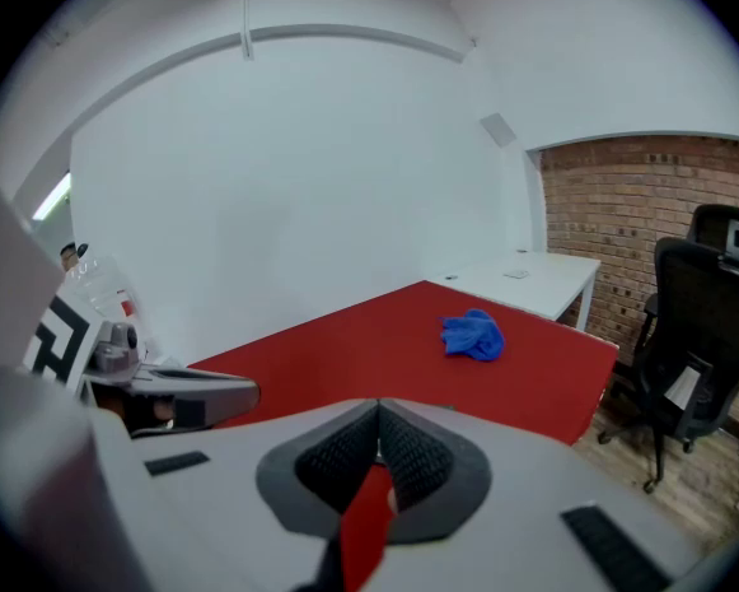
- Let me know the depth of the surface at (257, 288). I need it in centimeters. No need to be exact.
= 71
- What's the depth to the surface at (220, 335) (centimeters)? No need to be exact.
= 69
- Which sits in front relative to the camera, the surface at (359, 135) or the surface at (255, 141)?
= surface at (255, 141)
